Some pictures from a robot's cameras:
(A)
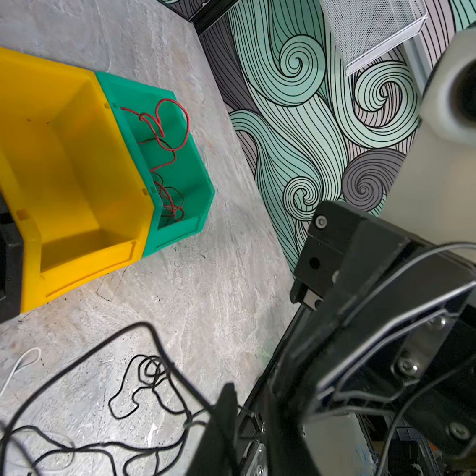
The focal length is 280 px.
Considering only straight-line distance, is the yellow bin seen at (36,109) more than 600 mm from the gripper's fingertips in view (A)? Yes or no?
No.
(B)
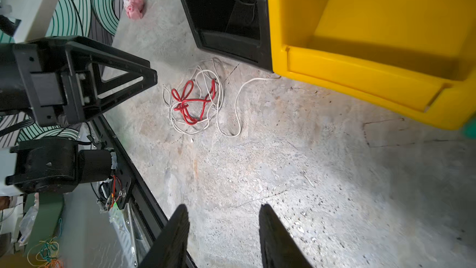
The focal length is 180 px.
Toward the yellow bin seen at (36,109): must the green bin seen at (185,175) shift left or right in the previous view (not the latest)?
Left.
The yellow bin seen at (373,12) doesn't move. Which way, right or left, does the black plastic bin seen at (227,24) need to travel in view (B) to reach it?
Right.
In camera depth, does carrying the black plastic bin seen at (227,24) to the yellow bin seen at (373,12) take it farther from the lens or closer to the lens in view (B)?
Closer.
